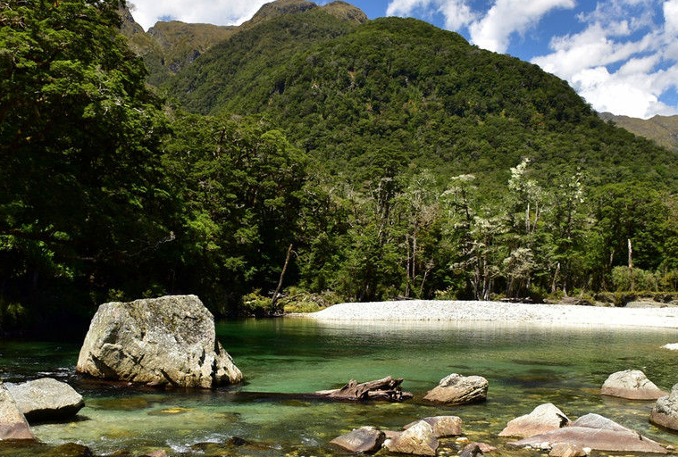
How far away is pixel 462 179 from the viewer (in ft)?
196

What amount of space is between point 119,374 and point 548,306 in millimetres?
42081

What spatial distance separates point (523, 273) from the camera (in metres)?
55.8

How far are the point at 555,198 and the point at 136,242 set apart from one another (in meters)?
46.6

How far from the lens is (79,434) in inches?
337

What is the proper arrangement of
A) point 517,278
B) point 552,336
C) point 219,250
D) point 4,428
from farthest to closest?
point 517,278, point 219,250, point 552,336, point 4,428

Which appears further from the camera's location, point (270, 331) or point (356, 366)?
point (270, 331)

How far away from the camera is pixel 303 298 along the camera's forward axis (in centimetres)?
5171

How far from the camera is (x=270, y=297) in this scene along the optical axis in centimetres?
5150

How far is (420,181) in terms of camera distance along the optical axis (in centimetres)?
6408

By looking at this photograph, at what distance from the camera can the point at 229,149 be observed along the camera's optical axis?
4890 centimetres

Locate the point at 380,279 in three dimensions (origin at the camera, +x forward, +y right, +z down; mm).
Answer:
(57732, 4211, 5201)

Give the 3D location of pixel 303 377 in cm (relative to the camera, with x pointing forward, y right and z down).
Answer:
(1529, -95, 399)

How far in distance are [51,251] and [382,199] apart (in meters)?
47.9

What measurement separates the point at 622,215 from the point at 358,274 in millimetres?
32517

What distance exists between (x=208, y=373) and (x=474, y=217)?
4743 cm

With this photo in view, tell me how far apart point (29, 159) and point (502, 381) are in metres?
19.5

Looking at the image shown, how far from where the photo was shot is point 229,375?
45.8 ft

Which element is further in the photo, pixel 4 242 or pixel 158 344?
pixel 4 242

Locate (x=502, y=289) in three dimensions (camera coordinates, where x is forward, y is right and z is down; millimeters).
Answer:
(62515, 17727, 6690)

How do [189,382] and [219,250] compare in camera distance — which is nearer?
[189,382]

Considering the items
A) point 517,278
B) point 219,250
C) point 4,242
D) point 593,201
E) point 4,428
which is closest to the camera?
point 4,428

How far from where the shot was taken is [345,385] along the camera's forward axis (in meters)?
13.6
